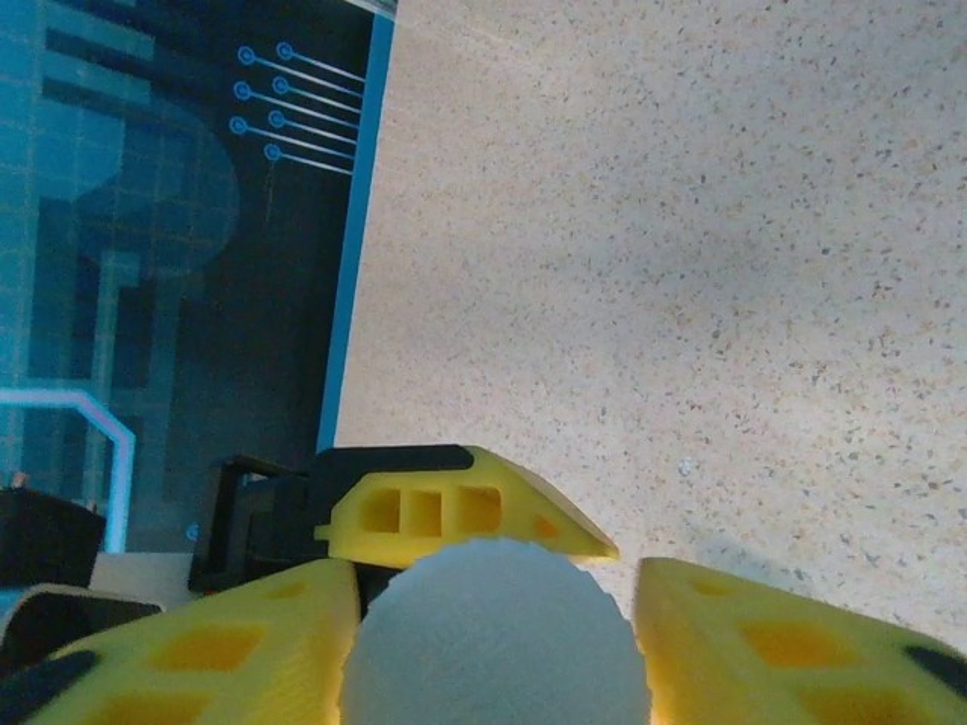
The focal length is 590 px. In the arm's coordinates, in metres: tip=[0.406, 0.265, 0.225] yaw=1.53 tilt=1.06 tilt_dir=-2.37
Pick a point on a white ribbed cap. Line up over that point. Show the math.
White ribbed cap: at (499, 635)
Going straight down, the gripper lands at: (947, 518)
Gap right in the picture: about 0.012 m (as if seen from straight overhead; perspective puts the point's pixel left of the landing spot)
Gap up in the picture: about -0.004 m
Picture right, in the arm's axes = (cos(yaw), sin(yaw)) = (cos(1.53), sin(1.53)) = (0.041, 0.999)
Picture up, in the arm's axes = (-sin(yaw), cos(yaw)) = (-0.999, 0.041)
Move = gap right * picture right + gap up * picture up = 0.012 * (0.041, 0.999) + (-0.004) * (-0.999, 0.041) = (0.004, 0.012) m
Goal = tip + move = (0.406, 0.265) + (0.004, 0.012) = (0.410, 0.277) m
Distance to move = sqrt(0.004^2 + 0.012^2) = 0.013 m
Lined up before the move (within 0.02 m)? 0.013 < 0.02, so yes
